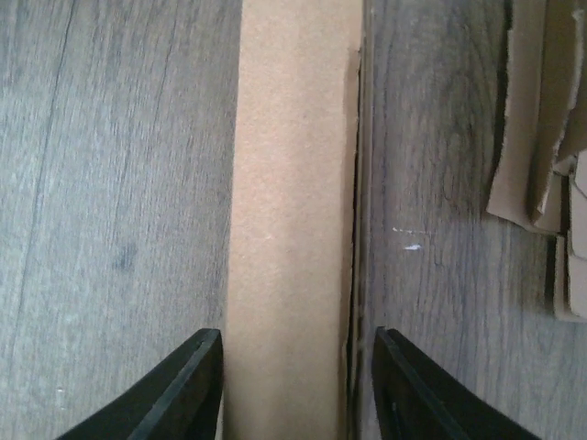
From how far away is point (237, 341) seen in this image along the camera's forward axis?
3.45 inches

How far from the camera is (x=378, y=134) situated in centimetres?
23.2

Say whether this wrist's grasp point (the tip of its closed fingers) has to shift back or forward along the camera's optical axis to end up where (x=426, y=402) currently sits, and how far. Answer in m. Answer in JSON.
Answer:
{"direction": "back", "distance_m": 0.037}

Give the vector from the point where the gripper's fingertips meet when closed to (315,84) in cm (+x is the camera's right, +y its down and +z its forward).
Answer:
(0.5, -7.1, 0.1)

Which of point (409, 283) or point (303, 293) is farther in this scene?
point (409, 283)

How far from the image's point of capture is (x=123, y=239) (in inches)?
7.62

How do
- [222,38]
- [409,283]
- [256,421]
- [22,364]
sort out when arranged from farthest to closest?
[409,283] → [222,38] → [22,364] → [256,421]

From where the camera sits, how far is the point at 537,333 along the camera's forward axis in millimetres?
254

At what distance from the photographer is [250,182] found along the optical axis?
0.093 m

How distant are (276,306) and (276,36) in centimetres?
7.2

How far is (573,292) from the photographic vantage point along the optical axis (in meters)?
0.231

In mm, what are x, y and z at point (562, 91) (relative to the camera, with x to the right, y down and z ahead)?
(158, -75, 207)

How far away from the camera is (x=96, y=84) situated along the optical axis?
0.194 metres

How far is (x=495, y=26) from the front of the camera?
25.9 cm

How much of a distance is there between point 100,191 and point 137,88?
0.061 metres

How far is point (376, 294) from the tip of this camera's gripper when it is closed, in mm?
142

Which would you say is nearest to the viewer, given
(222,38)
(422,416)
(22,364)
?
(422,416)

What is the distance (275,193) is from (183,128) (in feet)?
0.437

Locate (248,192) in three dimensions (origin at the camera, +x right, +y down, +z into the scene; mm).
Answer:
(-11, -7, 93)

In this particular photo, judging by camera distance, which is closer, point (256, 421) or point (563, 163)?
point (256, 421)

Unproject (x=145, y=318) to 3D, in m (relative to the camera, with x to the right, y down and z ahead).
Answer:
(-0.080, 0.054, 0.194)

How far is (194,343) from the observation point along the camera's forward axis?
0.258ft

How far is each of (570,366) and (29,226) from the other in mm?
364

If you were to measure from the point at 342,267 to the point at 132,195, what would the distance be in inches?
5.80

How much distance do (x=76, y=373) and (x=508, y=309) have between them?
27.3 cm

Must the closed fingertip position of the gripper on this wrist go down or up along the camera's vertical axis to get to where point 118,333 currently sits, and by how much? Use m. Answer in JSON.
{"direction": "down", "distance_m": 0.026}

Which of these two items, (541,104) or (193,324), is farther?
(541,104)
